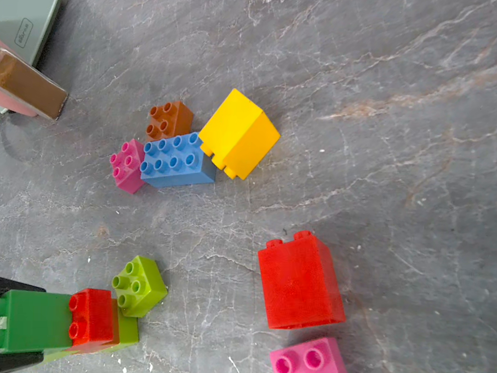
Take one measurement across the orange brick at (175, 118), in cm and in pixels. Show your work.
Real size ≈ 3.8 cm
Endpoints: (149, 124), (192, 115)
Size in pixels = √((192 − 149)² + (124 − 115)²) = 44 px
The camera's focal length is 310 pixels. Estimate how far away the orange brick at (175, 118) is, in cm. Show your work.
Depth = focal length × real size / size in pixels = 310 × 3.8 / 44 = 26.8 cm
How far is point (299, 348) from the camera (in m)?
0.155
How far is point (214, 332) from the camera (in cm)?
20.5
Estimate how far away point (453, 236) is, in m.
0.146
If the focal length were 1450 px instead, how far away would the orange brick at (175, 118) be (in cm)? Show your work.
Depth = focal length × real size / size in pixels = 1450 × 3.8 / 44 = 125.2 cm
